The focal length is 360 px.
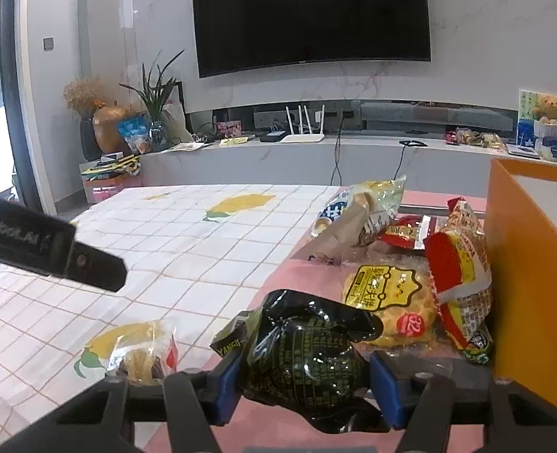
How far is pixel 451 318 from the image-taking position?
205 mm

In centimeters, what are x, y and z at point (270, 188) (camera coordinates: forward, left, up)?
(61.7, 1.4, 6.5)

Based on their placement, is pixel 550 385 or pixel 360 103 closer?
pixel 550 385

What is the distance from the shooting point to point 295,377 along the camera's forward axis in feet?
0.393

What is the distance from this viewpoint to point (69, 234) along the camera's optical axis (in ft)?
0.383

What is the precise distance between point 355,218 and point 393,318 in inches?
3.82

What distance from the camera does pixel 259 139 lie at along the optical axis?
1845mm

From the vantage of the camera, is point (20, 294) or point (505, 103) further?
point (505, 103)

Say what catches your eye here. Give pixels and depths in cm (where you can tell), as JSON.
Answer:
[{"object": "pink mat", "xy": [286, 280]}, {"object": "crumpled black snack bag", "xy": [303, 351], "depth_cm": 12.6}]

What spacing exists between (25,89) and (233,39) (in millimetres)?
1472

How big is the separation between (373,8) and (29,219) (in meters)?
1.670

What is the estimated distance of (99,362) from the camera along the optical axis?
24.8cm

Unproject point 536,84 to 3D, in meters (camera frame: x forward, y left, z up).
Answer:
(1.266, -1.155, 0.706)

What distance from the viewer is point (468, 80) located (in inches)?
55.40

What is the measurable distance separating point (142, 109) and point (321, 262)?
2.140 metres

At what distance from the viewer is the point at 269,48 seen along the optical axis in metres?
1.629

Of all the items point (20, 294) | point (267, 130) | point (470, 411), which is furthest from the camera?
point (267, 130)

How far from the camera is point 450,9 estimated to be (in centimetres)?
129.9
